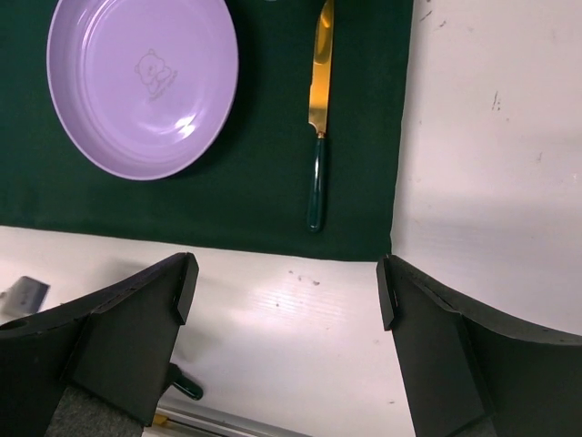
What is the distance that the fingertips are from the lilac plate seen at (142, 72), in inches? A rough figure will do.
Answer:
11 inches
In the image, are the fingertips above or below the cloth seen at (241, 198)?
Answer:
Below
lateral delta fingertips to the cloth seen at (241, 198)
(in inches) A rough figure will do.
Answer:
Left: 2 inches
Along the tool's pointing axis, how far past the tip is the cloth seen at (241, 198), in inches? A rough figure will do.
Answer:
6 inches
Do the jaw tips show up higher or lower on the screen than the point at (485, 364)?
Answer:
Higher
